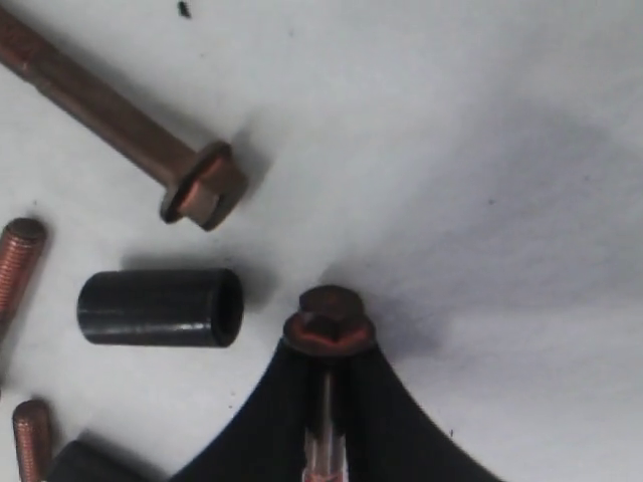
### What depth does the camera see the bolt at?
10.4 centimeters

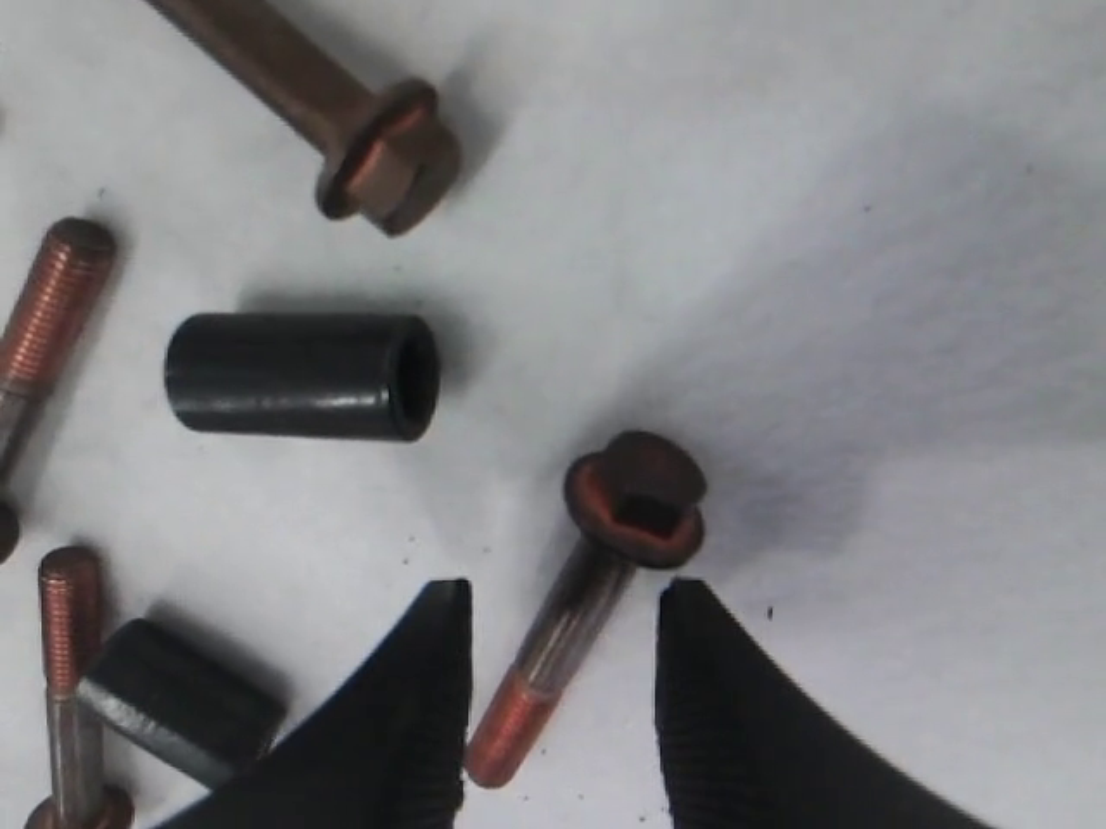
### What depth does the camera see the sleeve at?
11.4 centimeters

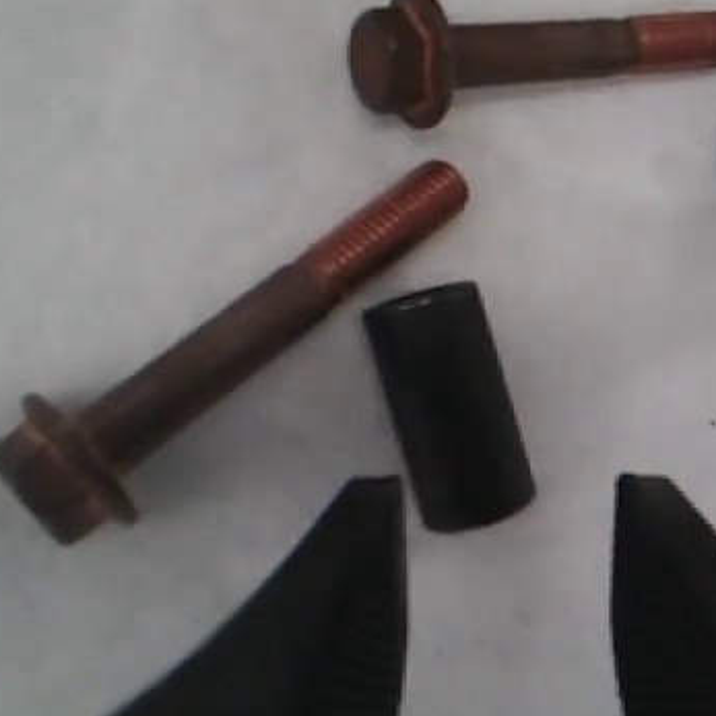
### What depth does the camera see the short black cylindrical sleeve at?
14.2 centimeters

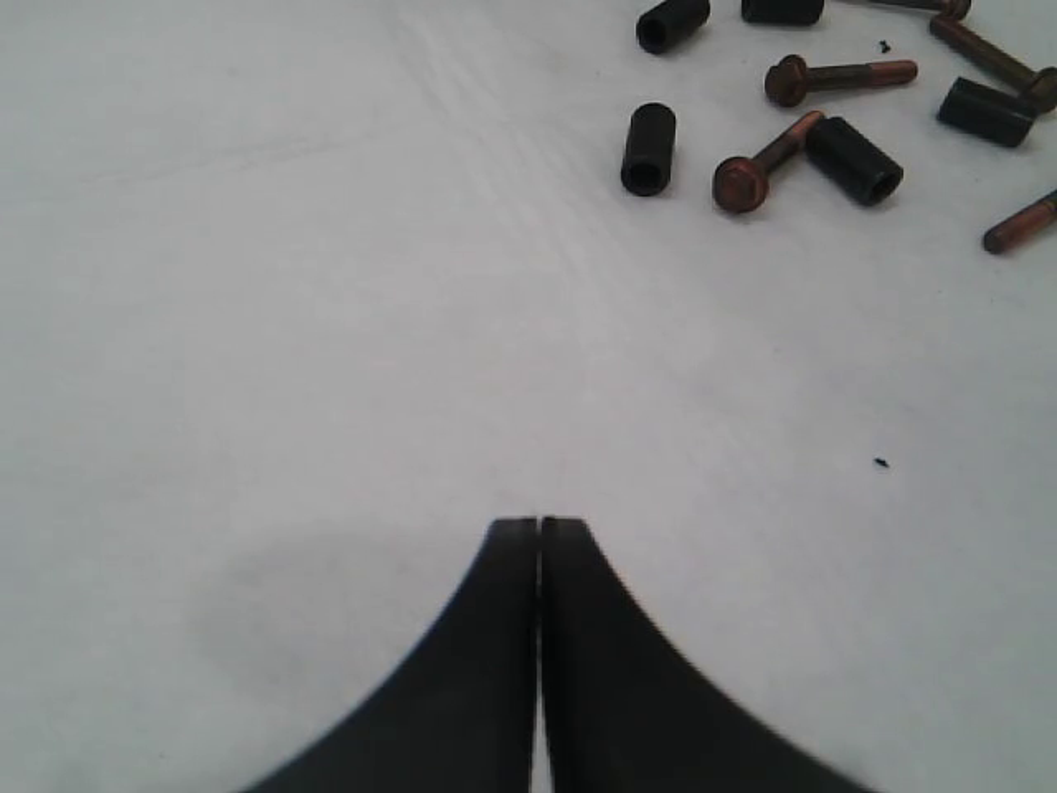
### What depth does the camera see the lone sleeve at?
28.7 centimeters

